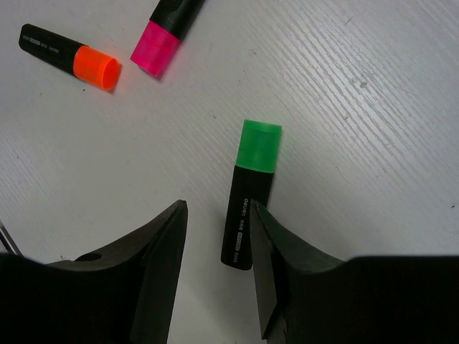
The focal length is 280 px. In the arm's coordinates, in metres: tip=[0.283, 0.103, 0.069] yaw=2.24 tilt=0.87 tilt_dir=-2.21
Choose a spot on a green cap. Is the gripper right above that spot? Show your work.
Green cap: at (259, 146)
Spot straight below the gripper: (240, 196)
Error right in the image ~ 0.013 m
Error up in the image ~ 0.034 m
Image right, in the arm's axes = (cos(yaw), sin(yaw)) = (cos(2.24), sin(2.24)) = (-0.620, 0.784)
Image up, in the arm's axes = (-sin(yaw), cos(yaw)) = (-0.784, -0.620)
Move = error right * image right + error up * image up = 0.013 * (-0.620, 0.784) + 0.034 * (-0.784, -0.620) = (-0.035, -0.011) m
Target = tip + move = (0.283, 0.103) + (-0.035, -0.011) = (0.248, 0.092) m
Distance to move = sqrt((-0.035)**2 + (-0.011)**2) = 0.037 m
Lined up (within 0.02 m)? 0.037 >= 0.02, so no
